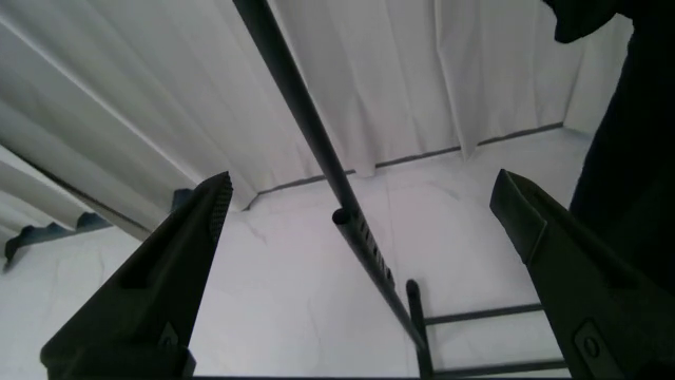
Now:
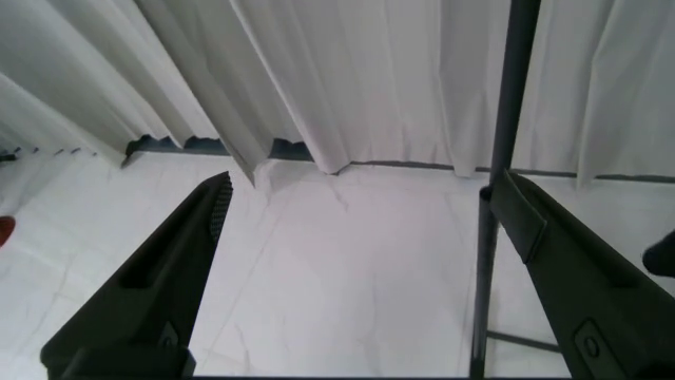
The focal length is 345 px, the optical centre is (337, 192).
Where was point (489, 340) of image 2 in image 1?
[428, 327]
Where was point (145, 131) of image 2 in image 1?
[24, 223]
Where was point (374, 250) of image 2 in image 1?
[303, 275]
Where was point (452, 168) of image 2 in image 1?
[354, 171]
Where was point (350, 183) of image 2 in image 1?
[263, 214]
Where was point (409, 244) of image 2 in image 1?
[334, 258]
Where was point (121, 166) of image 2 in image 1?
[5, 270]
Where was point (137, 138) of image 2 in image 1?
[17, 234]
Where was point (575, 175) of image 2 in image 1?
[459, 148]
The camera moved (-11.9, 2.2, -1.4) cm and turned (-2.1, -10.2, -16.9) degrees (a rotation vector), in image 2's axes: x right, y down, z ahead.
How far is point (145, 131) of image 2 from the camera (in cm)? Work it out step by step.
Match in image 1: (24, 223)
Lens distortion: too large to triangulate
Estimated depth ≈ 203.8 cm
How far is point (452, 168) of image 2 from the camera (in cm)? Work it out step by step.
Match in image 1: (354, 171)
Lens distortion: small
With the camera's turn undone = (354, 171) rotated by (2.1, 10.2, 16.9) degrees = (424, 173)
Shift in x = 424 − 452 = -28 px
Pixels from centre = 424 − 337 = 87 px
Depth = (focal length × move right − pixels from centre × move ahead) / shift = (345 × (-11.9) − 87 × (-1.4)) / (-28) = (-4105.5 − (-121.8)) / (-28) = -3983.7 / (-28) = 142.3 cm
